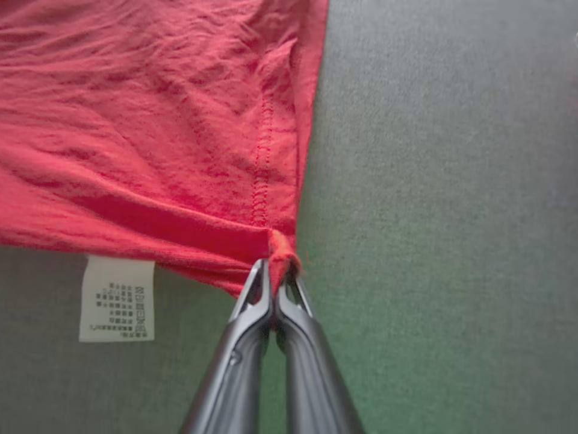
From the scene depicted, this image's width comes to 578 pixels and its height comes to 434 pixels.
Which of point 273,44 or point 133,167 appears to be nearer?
point 133,167

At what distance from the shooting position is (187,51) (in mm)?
214

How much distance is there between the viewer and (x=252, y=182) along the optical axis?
0.179 m

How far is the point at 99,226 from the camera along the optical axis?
0.157 m

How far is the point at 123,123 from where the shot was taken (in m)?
0.191

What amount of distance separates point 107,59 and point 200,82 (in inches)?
2.79

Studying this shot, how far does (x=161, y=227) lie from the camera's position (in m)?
0.160

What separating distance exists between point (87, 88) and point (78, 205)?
0.092 m

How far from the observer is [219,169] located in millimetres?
184

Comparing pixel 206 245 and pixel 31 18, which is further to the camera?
pixel 31 18

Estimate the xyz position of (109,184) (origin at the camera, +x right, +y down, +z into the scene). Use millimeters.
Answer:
(-104, -19, 167)

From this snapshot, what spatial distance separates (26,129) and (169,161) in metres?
0.095

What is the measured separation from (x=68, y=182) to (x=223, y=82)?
120 millimetres

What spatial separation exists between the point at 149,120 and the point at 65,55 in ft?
0.276

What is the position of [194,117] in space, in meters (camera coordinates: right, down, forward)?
(-0.064, -0.067, 0.197)

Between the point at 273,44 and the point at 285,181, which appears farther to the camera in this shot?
the point at 273,44

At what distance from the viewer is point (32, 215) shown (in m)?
0.153

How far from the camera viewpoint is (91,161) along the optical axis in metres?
0.174

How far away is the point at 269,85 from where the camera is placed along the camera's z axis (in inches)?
8.17

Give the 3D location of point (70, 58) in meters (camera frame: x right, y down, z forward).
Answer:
(-0.157, -0.114, 0.199)

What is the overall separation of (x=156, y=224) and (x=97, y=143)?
0.242ft
